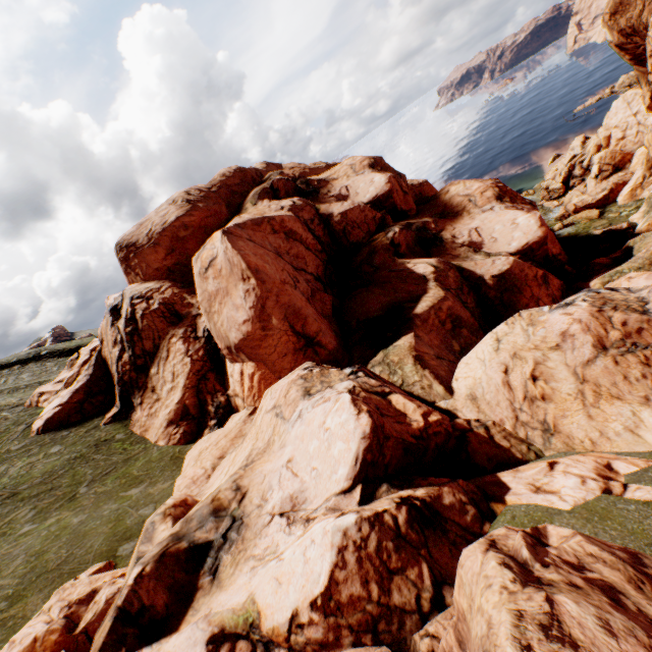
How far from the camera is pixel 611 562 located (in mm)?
3121

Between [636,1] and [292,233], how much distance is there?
36865 millimetres

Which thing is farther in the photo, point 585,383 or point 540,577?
point 585,383

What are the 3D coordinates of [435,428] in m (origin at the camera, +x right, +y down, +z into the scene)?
(4.00, 3.74, 11.90)

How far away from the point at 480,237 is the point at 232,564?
105 feet

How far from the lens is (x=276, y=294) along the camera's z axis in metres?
21.9

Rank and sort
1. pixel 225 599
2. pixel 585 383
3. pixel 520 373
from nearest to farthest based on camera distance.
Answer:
1. pixel 225 599
2. pixel 585 383
3. pixel 520 373

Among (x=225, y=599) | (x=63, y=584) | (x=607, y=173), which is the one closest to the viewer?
(x=225, y=599)

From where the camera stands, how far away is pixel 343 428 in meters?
10.7

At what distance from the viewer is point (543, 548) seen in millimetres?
3303

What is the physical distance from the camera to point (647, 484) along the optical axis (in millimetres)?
8547

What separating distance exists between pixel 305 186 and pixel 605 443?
37.0m

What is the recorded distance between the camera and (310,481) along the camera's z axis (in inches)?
436

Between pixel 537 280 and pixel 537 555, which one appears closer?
pixel 537 555

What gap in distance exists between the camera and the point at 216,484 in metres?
15.8

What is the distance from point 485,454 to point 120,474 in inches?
986

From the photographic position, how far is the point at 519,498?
30.0ft

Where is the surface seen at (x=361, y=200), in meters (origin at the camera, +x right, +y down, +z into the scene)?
(3.94, -14.09, 36.50)

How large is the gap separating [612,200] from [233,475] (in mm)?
57549

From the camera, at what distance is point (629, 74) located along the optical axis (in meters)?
72.2

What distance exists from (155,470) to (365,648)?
22314mm

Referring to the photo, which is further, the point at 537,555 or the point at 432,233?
the point at 432,233

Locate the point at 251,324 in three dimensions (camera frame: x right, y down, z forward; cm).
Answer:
(-509, -10, 2214)
